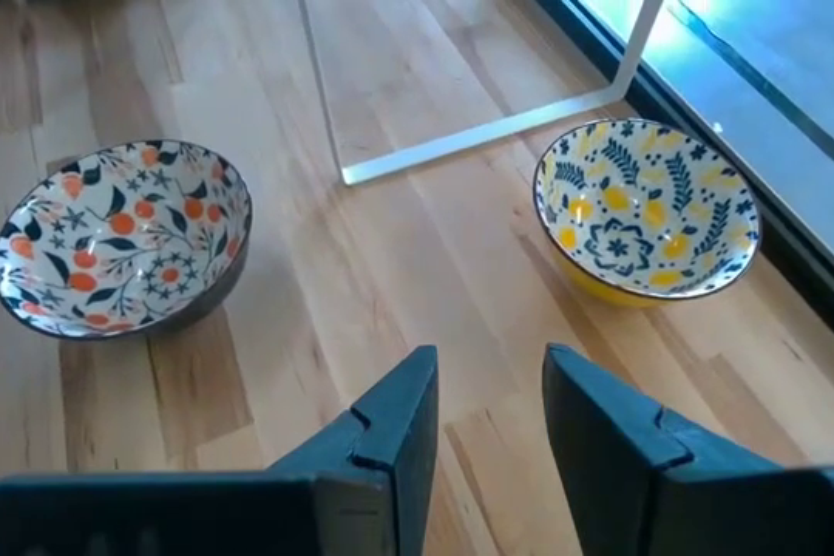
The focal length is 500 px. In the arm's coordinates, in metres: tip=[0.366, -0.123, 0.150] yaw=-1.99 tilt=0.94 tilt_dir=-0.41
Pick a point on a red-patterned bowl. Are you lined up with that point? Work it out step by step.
Red-patterned bowl: pixel (121, 232)
Where the gripper would land if lowered straight down: (474, 496)
Error right in the picture ≈ -0.203 m
Error up in the picture ≈ 0.135 m
Picture right, in the arm's axes = (cos(yaw), sin(yaw)) = (cos(-1.99), sin(-1.99)) = (-0.407, -0.913)
Picture up, in the arm's axes = (-sin(yaw), cos(yaw)) = (0.913, -0.407)
Move = error right * picture right + error up * picture up = -0.203 * (-0.407, -0.913) + 0.135 * (0.913, -0.407) = (0.206, 0.130) m
New position = tip + move = (0.366, -0.123) + (0.206, 0.130) = (0.572, 0.007) m
Length of the move = sqrt(0.206^2 + 0.130^2) = 0.244 m
Lined up (within 0.02 m)? 0.244 >= 0.02, so no
